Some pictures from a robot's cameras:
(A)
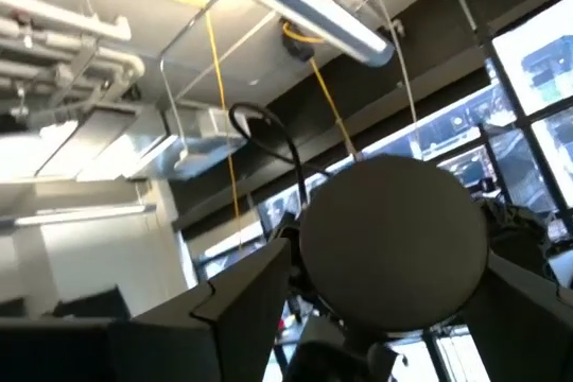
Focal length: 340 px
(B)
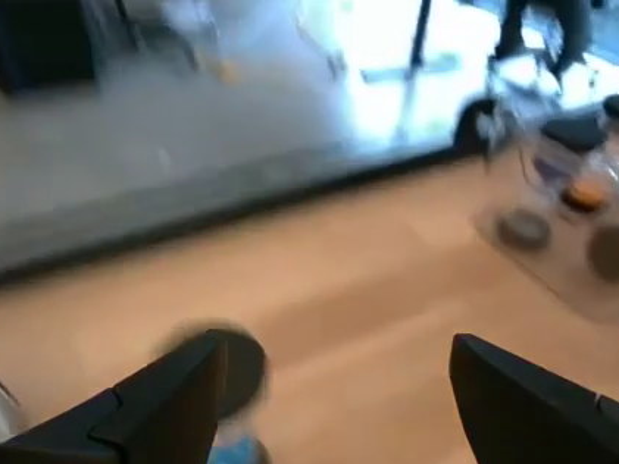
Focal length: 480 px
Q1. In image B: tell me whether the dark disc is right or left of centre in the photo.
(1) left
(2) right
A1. 2

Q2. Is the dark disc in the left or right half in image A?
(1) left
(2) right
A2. 2

